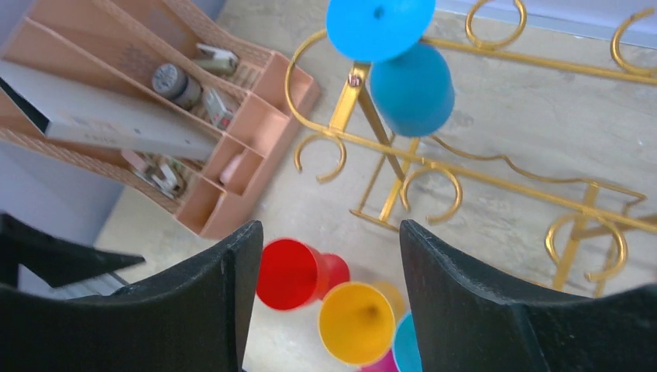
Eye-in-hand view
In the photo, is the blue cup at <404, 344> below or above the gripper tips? In the photo, the blue cup at <404, 344> is below the gripper tips.
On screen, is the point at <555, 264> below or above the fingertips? The point at <555, 264> appears below the fingertips in the photo.
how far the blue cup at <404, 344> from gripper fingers Roughly 9.7 inches.
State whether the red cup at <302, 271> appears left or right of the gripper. The answer is left.
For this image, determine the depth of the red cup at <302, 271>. The red cup at <302, 271> sits about 18.8 inches away.
